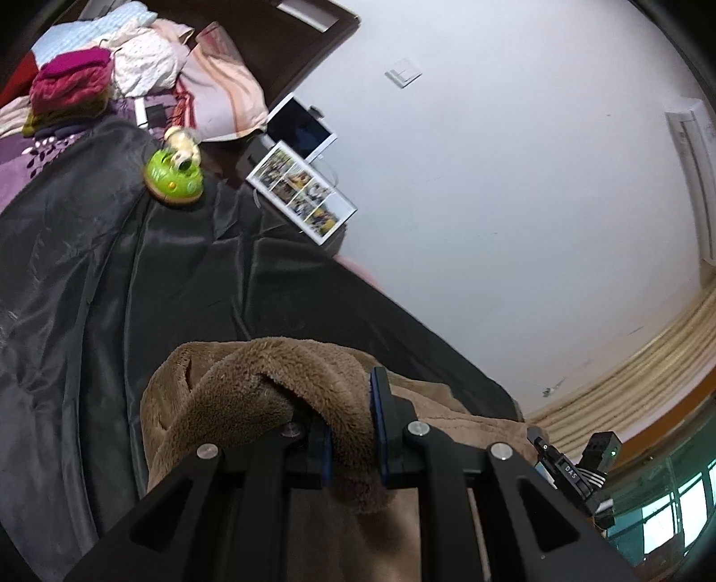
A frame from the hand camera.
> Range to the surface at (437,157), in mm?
Roughly 795 mm from the viewpoint.
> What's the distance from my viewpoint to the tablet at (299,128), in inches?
Around 26.5 in.
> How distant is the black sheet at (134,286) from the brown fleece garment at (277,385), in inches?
Somewhere around 6.2 in.
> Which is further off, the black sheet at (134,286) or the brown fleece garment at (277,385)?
The black sheet, I'd say.
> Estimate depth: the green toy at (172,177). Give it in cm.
It's roughly 20.0 cm from the lens.
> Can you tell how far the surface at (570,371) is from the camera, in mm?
Somewhere near 1093 mm.
